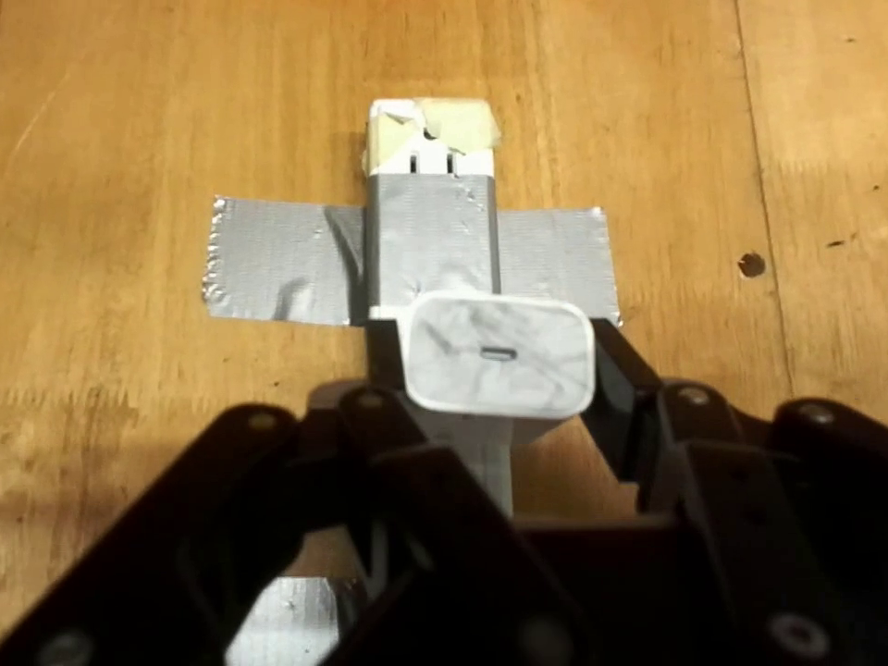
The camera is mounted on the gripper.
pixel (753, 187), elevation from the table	0.0 inches
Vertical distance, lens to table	9.7 inches
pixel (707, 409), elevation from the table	5.0 inches
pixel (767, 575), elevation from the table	6.6 inches
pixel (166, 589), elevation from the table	6.3 inches
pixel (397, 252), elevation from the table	1.1 inches
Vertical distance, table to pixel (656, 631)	6.4 inches
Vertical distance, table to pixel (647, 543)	5.9 inches
